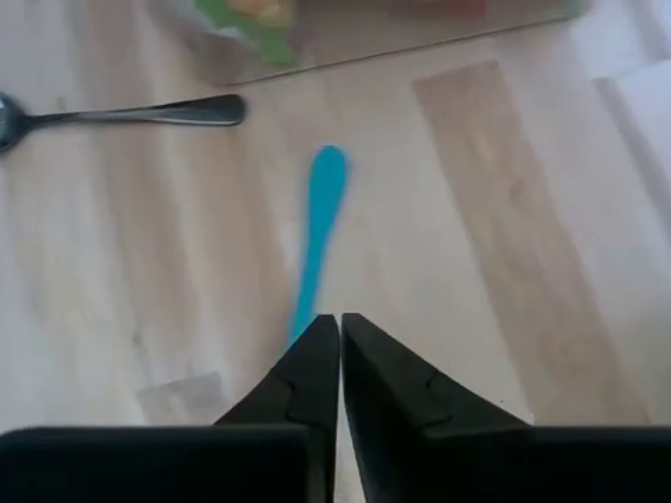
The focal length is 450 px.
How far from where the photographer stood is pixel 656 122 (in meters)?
0.24

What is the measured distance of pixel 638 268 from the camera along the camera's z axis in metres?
0.22

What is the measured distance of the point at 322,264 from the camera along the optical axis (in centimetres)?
21.9

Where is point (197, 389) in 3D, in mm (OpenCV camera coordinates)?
(-64, 64, 205)

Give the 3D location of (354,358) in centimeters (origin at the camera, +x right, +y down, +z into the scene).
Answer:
(0.3, 2.0, 8.7)

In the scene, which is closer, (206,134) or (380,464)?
(380,464)

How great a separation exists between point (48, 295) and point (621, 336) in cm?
27.3

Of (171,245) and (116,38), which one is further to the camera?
(116,38)

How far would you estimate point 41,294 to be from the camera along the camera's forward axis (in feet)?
0.69

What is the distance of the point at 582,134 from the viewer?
0.24m

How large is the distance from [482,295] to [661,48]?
0.17m

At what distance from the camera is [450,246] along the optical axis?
0.22 meters

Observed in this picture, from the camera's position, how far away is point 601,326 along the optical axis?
0.711 ft

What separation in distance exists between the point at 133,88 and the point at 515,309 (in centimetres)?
22.5

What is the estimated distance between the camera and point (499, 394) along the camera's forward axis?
20.9cm

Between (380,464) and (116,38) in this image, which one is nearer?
(380,464)

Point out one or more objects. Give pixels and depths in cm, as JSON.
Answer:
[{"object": "teal spoon", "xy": [316, 232], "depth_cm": 22.2}]

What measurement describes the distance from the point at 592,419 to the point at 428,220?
115mm
